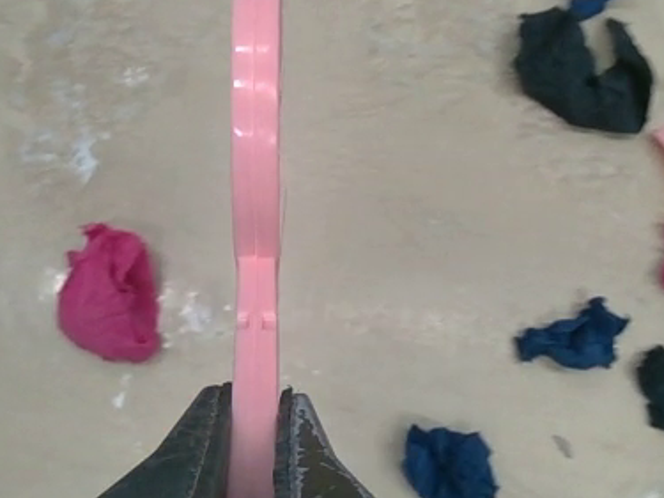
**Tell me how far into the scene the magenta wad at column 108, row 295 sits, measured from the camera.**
0.365 m

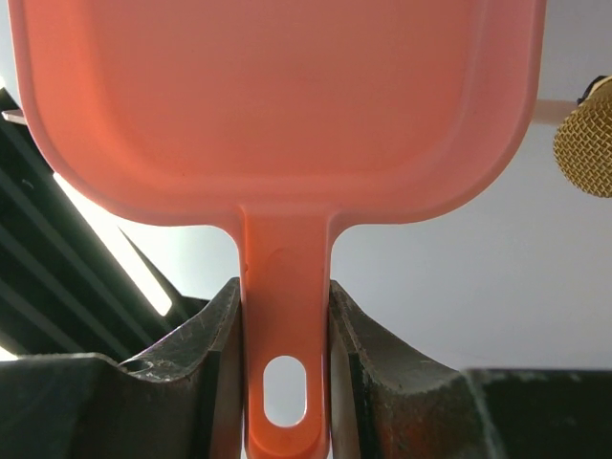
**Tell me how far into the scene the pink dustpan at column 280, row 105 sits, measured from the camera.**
0.118 m

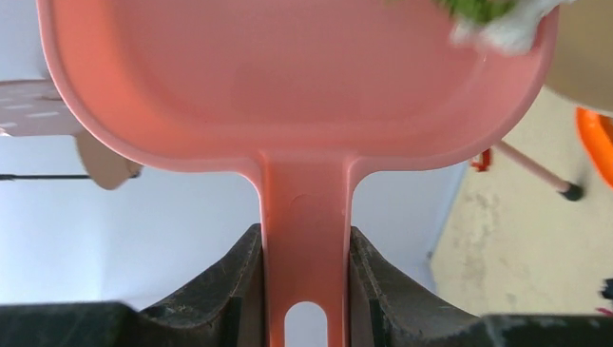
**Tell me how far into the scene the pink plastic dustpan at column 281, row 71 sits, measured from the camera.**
0.130 m

